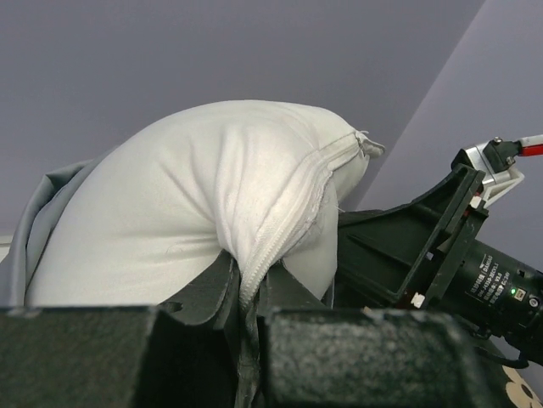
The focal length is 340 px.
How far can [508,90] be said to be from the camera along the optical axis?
0.65 metres

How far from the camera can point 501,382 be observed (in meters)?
0.56

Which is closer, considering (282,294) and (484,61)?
(282,294)

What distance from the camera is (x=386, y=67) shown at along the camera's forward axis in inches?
27.85

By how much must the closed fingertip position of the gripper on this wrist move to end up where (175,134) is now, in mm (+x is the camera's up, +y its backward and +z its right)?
(51, -6, -39)

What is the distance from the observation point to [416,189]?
0.86m

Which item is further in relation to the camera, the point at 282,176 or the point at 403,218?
the point at 403,218

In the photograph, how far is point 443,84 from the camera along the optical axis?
78.3cm

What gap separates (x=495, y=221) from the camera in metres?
0.69

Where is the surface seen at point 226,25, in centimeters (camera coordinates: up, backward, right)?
(30.0, -54.7, -7.1)

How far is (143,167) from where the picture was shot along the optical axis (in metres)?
0.15

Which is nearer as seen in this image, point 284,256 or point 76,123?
point 284,256

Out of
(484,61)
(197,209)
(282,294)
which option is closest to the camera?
(282,294)

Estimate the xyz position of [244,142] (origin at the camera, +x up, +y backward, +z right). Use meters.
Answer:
(0.026, -0.135, -0.010)

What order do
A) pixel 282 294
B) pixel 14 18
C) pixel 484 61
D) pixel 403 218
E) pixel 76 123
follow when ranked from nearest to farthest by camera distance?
pixel 282 294
pixel 403 218
pixel 14 18
pixel 76 123
pixel 484 61

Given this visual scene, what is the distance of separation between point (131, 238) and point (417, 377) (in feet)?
0.43

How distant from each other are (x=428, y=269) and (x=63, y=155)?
64.2 centimetres

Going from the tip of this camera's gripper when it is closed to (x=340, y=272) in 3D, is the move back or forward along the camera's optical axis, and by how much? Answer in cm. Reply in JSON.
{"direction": "forward", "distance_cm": 8.4}

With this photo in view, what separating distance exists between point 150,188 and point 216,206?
0.04 meters

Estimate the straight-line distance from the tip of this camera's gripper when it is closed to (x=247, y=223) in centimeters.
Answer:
3.9

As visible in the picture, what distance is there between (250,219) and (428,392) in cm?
8.7

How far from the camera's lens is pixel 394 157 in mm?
928

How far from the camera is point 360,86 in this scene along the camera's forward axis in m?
0.72

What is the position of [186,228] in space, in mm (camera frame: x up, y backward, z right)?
(-8, -135, -34)

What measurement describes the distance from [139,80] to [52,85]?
13.2cm

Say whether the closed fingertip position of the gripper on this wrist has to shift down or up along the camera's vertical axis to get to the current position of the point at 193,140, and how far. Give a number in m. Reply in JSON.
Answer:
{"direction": "up", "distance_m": 0.047}

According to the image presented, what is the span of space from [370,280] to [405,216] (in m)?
0.05
